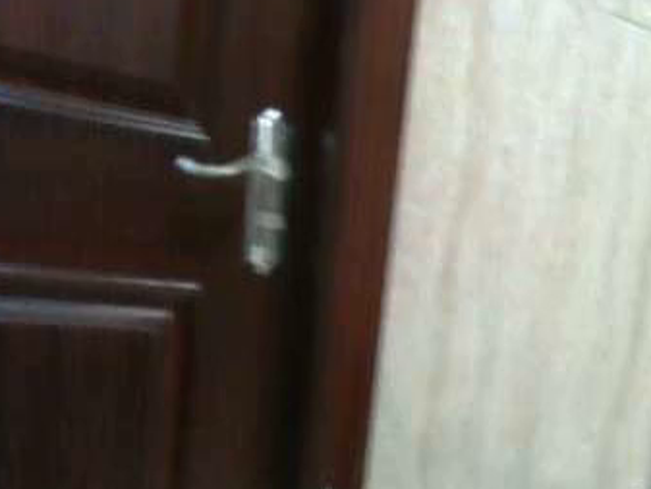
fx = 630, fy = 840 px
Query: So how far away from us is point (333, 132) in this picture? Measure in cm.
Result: I'd say 80.1cm.
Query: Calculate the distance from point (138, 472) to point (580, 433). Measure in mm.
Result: 629mm or so.
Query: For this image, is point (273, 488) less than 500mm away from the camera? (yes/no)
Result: No
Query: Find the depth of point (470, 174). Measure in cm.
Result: The depth is 82.0cm.
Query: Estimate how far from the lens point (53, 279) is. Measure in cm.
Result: Approximately 81.6cm.
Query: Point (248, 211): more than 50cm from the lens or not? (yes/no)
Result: Yes
